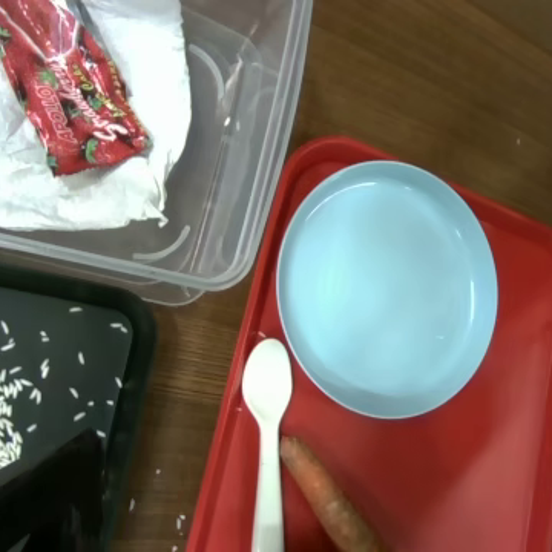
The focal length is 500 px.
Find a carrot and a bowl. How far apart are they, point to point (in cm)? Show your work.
Carrot: pixel (335, 503), depth ~ 32.3 cm
Bowl: pixel (388, 292), depth ~ 37.7 cm
Gap in the image plane ~ 14.2 cm
Depth gap = 37.7 - 32.3 = 5.4 cm
Straight-line distance = sqrt(gap in the image plane**2 + depth gap**2) = sqrt(14.2**2 + 5.4**2) = 15.2 cm
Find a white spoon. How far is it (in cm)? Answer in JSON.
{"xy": [266, 384], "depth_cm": 32.2}
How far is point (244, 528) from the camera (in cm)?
31.6
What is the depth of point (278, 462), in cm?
32.0
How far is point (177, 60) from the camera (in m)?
0.307
